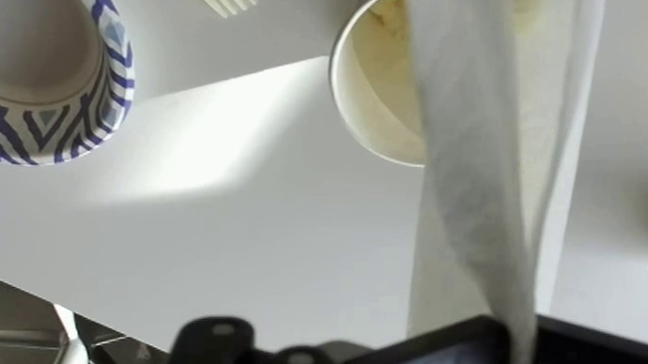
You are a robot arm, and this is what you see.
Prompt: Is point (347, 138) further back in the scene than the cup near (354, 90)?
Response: yep

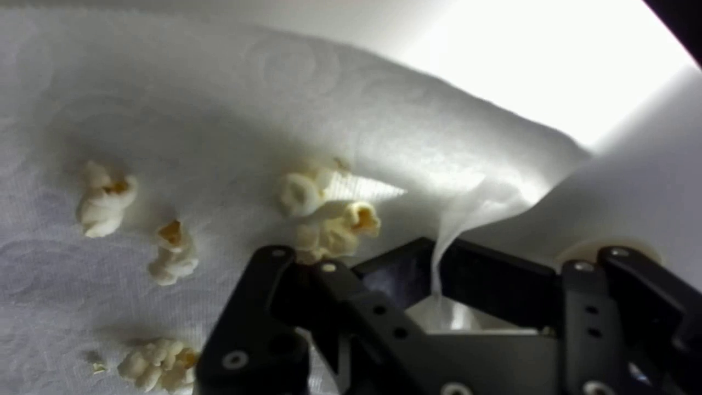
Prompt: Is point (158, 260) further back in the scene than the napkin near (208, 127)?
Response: yep

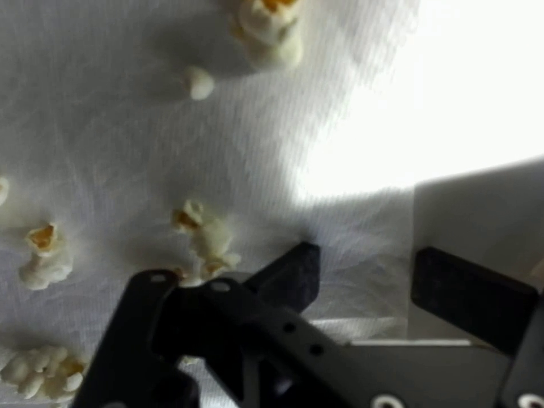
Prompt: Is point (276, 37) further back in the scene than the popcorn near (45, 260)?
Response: nope

